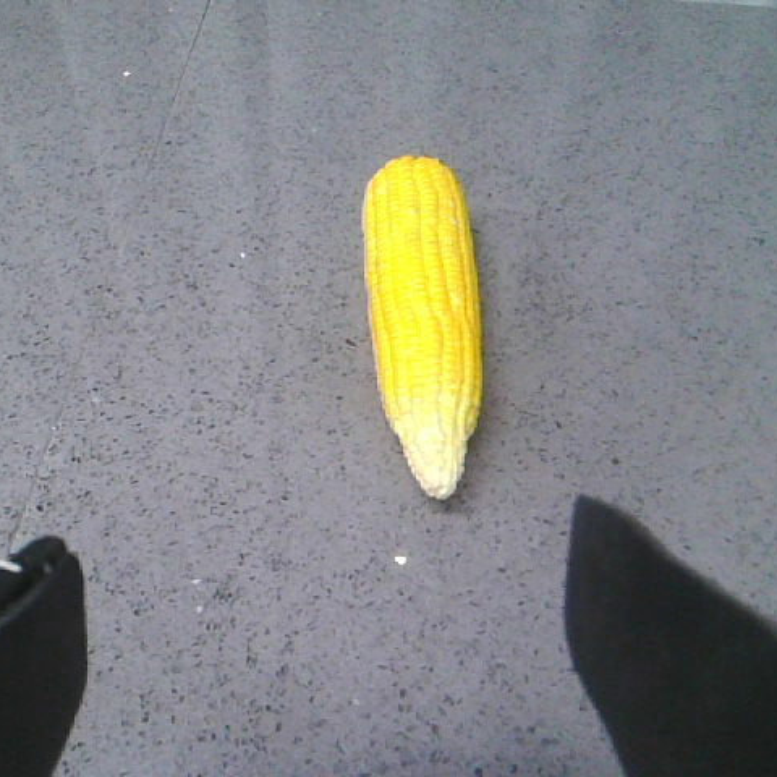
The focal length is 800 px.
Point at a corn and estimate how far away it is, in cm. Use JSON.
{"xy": [420, 267], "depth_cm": 34.0}
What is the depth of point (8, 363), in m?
0.362
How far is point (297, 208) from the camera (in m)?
0.436
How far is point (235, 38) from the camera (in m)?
0.551
